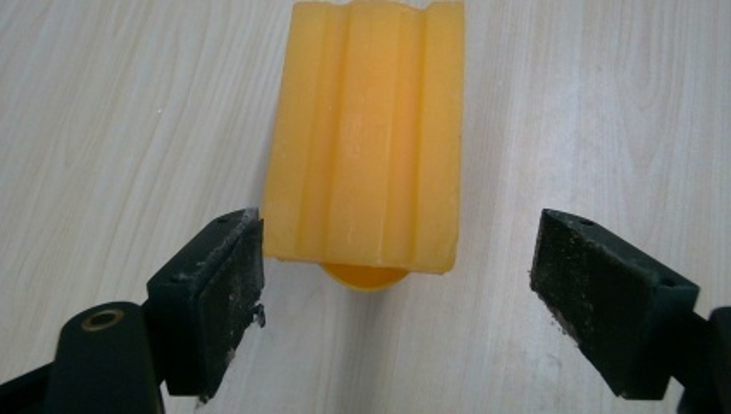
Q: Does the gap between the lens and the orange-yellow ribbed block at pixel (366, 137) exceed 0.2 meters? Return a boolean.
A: False
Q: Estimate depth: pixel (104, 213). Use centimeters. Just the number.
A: 23.8
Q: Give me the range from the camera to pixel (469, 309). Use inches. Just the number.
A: 8.0
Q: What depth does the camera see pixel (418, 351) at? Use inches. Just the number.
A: 7.9
